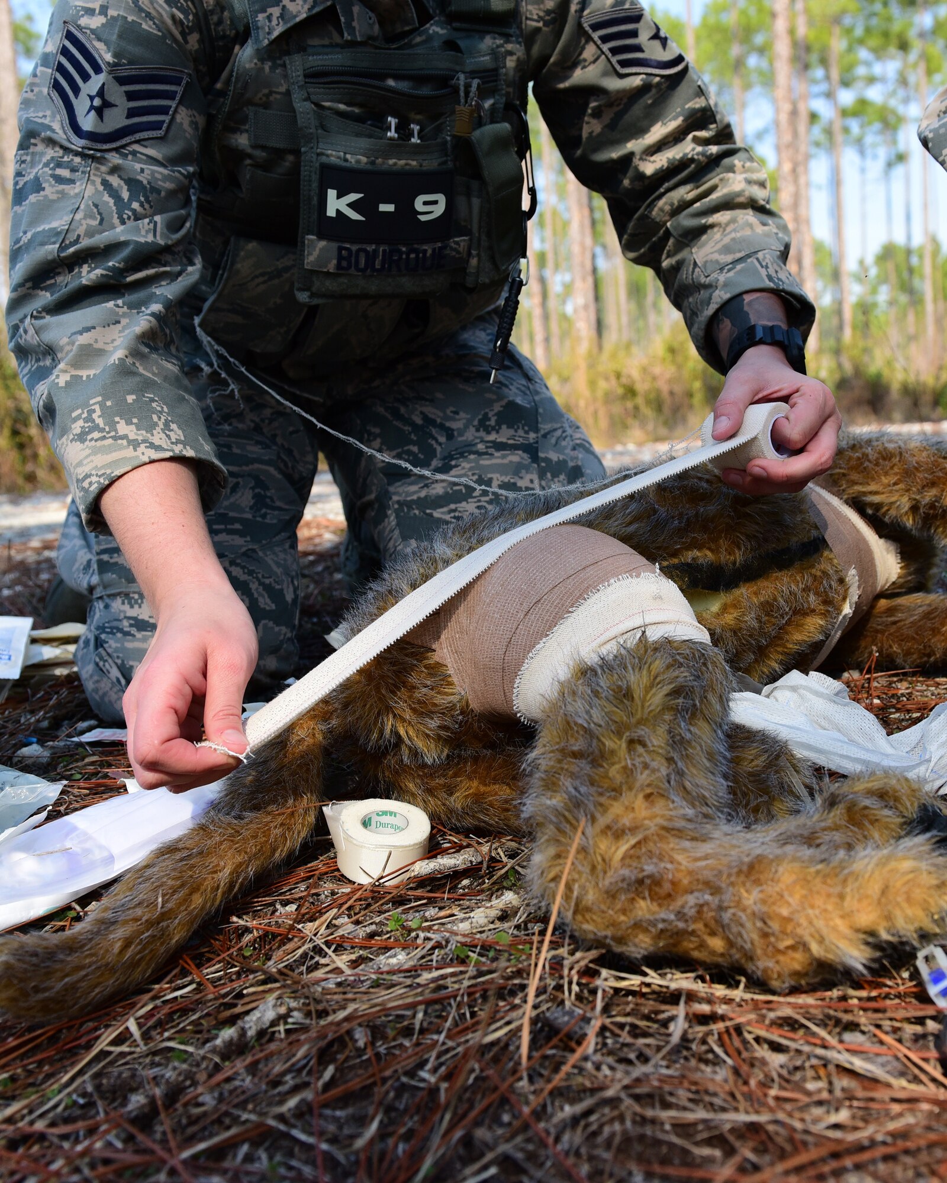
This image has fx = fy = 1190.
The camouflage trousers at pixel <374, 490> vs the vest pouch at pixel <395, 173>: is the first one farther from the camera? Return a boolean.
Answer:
True
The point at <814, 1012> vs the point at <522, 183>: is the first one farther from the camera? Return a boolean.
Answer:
False
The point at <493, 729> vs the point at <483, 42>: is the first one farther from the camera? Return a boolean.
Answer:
False
